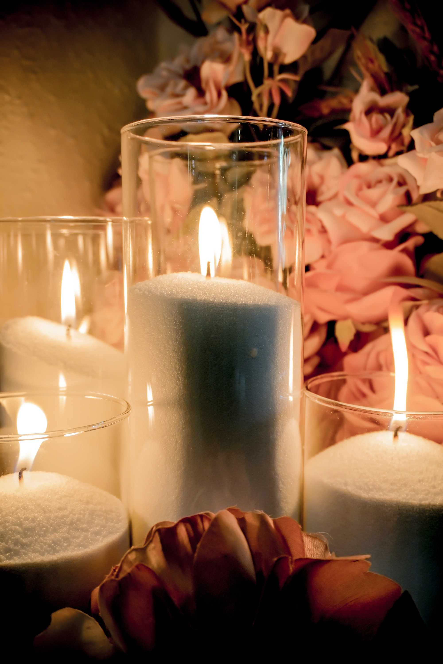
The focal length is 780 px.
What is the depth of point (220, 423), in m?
0.360
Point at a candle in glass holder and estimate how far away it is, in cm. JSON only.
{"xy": [212, 394], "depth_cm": 35.8}
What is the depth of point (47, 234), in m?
0.464
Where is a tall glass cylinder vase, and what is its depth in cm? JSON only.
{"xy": [214, 315], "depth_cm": 35.4}
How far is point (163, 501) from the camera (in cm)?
37.1
